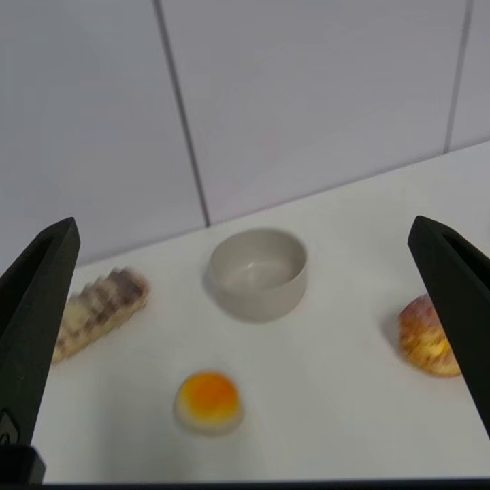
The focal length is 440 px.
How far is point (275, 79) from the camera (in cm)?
56.1
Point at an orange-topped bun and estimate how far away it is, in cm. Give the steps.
Position in the image: (208, 412)
Endpoints: (175, 402), (239, 402)
Size in pixels = 239 - 175 = 64 px
Real size ~ 5.9 cm
Depth = focal length * real size / size in pixels = 440 * 5.9 / 64 = 40.6 cm
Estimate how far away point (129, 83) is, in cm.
51.9
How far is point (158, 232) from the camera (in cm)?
65.6
